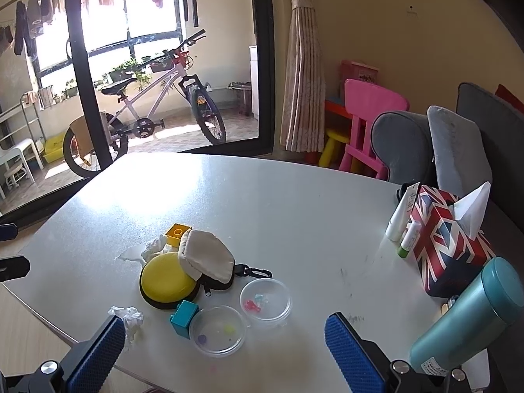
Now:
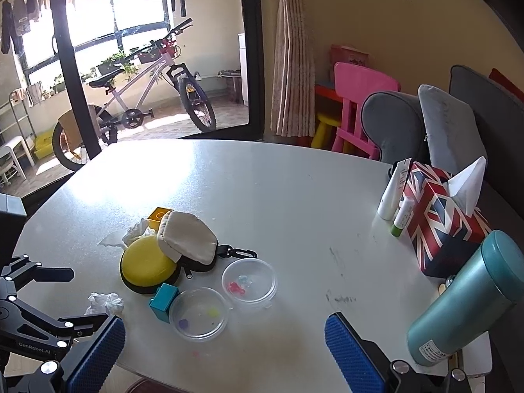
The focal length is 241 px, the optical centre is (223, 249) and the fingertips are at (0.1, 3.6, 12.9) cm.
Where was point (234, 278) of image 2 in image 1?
[251, 296]
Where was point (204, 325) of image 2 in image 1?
[222, 341]
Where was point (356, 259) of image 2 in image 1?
[364, 280]
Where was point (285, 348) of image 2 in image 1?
[297, 364]
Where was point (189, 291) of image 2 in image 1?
[208, 308]
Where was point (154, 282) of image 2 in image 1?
[174, 299]
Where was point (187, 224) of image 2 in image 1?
[206, 243]
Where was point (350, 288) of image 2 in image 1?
[359, 307]
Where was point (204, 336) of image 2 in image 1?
[223, 352]
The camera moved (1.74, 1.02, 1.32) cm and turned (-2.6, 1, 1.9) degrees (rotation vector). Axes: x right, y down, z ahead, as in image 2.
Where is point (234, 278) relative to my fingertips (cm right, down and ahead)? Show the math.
Match in image 1: (251, 296)
Lens distortion: small
Without the rotation = (251, 296) rotated by (2.6, -1, -1.9) degrees = (248, 284)
Shift in x = 248 - 234 = 14 px
Pixels from centre = 248 - 223 = 25 px
Depth = (focal length * move right - pixels from centre * move ahead) / shift = (241 * 1.74 - 25 * 1.32) / 14 = (419.34 - 33) / 14 = 386.34 / 14 = 27.6 cm
Right of the camera = (x - centre x) * depth / focal length = (234 - 223) * 27.6 / 241 = 1.3 cm
Down from the camera = (y - centre y) * depth / focal length = (278 - 249) * 27.6 / 241 = 3.3 cm
From the fingertips = (right, down, depth) - fingertips = (1.3, 3.3, 27.6) - (0.1, 3.6, 12.9) = (1.2, -0.3, 14.7) cm
Between the fingers? no
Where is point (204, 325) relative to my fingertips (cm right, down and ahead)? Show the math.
Match in image 1: (222, 341)
Lens distortion: small
Without the rotation = (222, 341) rotated by (2.6, -1, -1.9) degrees = (221, 329)
Shift in x = 221 - 204 = 17 px
Pixels from centre = 221 - 223 = -2 px
Depth = (focal length * move right - pixels from centre * move ahead) / shift = (241 * 1.74 - (-2) * 1.32) / 17 = (419.34 - (-2.64)) / 17 = 421.98 / 17 = 24.8 cm
Right of the camera: about -2.1 cm
Down from the camera: about 8.1 cm
From the fingertips = (right, down, depth) - fingertips = (-2.1, 8.1, 24.8) - (0.1, 3.6, 12.9) = (-2.2, 4.5, 11.9) cm
Between the fingers? no
